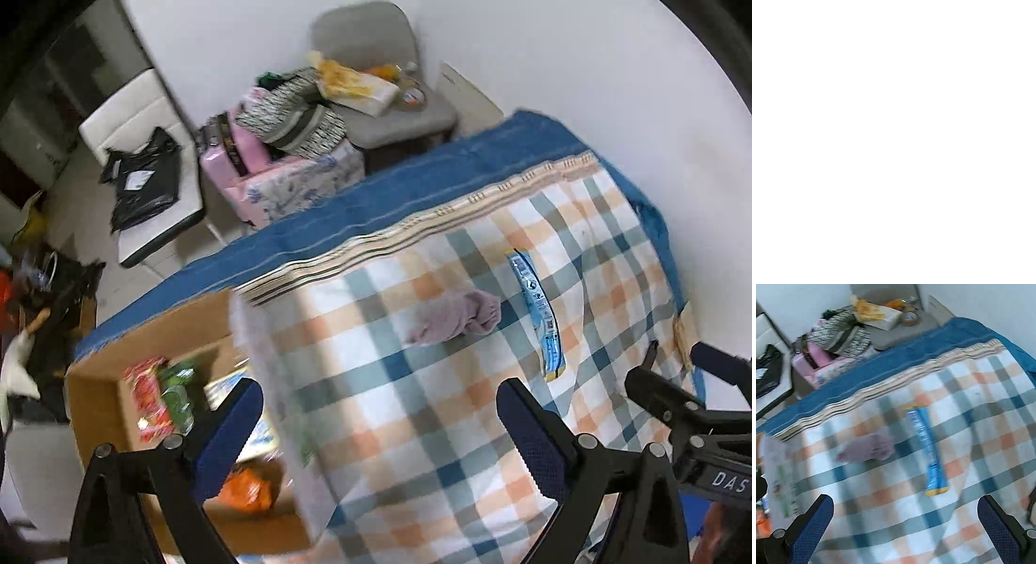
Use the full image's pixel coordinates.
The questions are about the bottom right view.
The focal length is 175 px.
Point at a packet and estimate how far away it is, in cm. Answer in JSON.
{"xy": [927, 449], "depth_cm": 31.5}
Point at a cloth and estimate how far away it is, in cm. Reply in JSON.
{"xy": [866, 448], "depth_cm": 31.6}
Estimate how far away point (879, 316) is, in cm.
76.9
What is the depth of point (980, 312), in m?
0.471
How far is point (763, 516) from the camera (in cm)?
27.6
